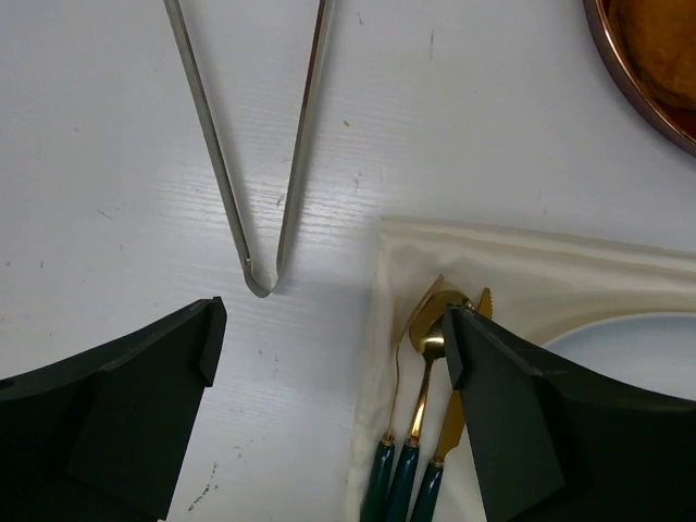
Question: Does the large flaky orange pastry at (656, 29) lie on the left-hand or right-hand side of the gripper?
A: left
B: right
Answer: B

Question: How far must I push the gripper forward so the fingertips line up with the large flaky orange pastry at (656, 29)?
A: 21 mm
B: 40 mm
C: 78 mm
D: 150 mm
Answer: D

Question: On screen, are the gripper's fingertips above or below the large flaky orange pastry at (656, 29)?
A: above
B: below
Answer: B

